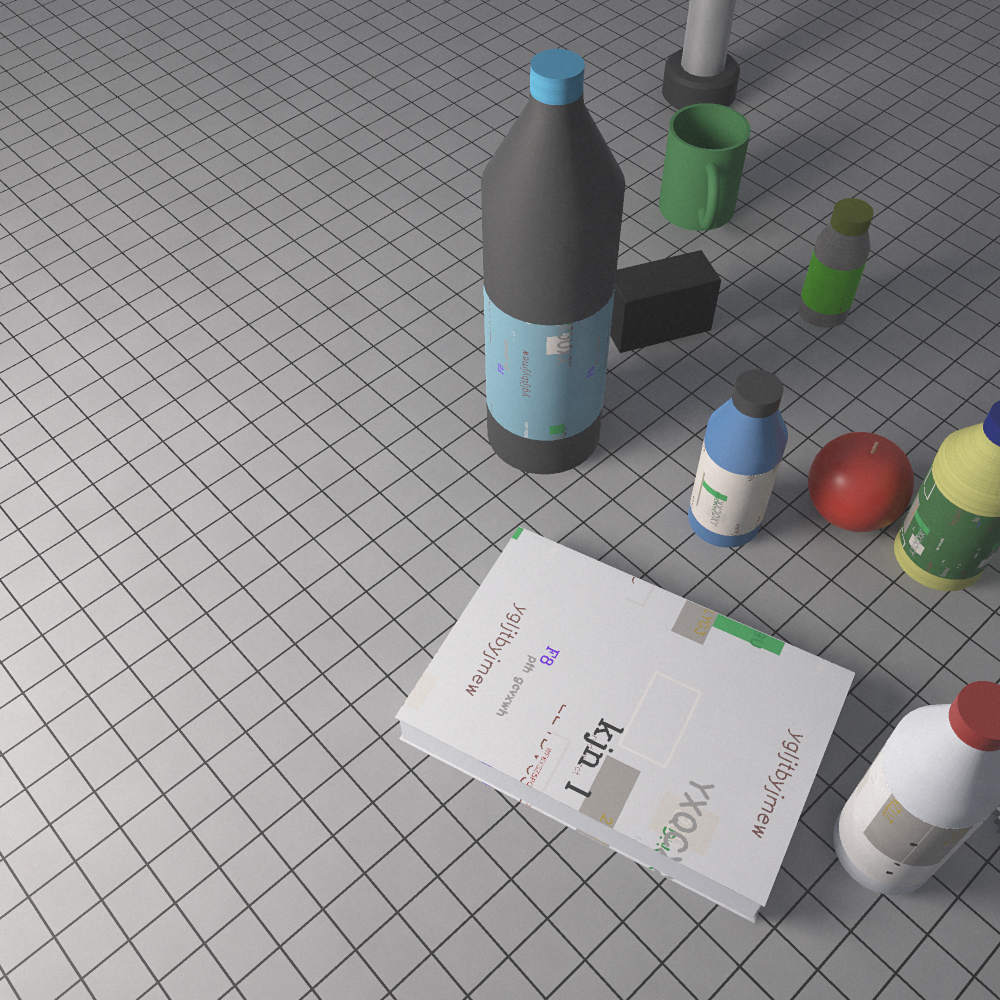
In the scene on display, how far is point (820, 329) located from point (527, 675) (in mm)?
423

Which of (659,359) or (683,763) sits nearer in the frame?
(683,763)

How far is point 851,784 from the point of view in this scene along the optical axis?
0.678 meters

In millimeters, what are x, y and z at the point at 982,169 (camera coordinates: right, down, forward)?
(461, -315, 1043)

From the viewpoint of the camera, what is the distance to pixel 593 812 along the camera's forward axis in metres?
0.635

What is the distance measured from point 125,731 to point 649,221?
62.8 cm

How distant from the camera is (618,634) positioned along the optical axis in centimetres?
70.5

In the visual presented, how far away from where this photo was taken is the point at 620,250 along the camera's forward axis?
3.206 feet

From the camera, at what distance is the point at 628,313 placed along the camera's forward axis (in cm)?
86.6

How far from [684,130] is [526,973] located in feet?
2.351

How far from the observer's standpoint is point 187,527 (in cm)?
79.8

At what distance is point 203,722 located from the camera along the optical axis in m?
0.706

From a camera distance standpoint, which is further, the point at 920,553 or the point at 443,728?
the point at 920,553

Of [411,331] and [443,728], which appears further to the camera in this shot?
[411,331]

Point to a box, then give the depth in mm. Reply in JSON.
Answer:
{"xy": [664, 301], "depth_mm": 868}

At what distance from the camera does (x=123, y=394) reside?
0.877 metres

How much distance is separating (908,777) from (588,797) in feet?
0.601

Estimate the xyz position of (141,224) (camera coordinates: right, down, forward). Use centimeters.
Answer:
(-32.9, -25.3, 100.3)
